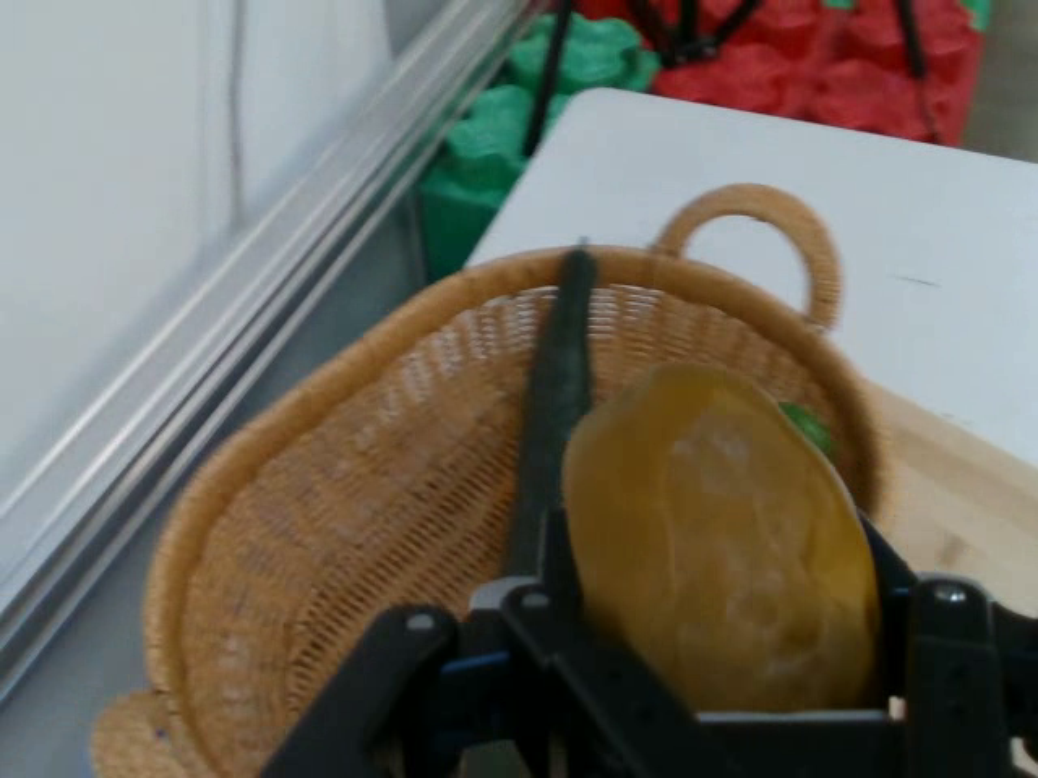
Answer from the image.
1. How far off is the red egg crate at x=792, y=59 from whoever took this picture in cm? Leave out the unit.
109.0
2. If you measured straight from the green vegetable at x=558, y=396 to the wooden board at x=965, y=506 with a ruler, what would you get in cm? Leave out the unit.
22.7
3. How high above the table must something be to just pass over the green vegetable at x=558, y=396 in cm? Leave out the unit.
10.9
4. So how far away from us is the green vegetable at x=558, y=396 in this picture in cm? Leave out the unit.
46.4
